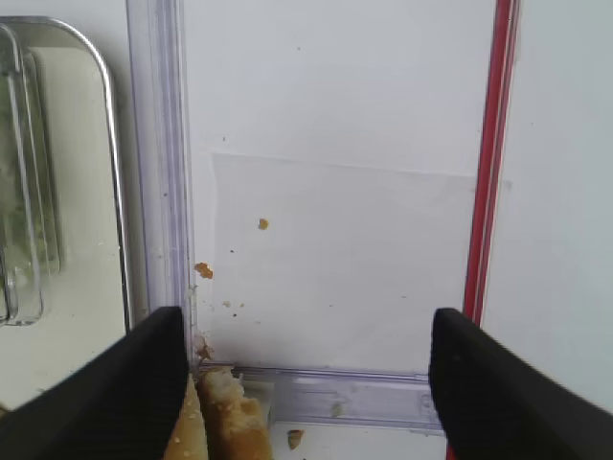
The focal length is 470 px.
How far does the hand have to reach forward to get level with the sesame bun halves near column 226, row 416, in inches? 2.6 in
In the image seen by the wrist camera, must the arm shift upward or downward to aim at the sesame bun halves near column 226, row 416? down
Is the sesame bun halves near column 226, row 416 on the left or right of the gripper as seen in the photo? left
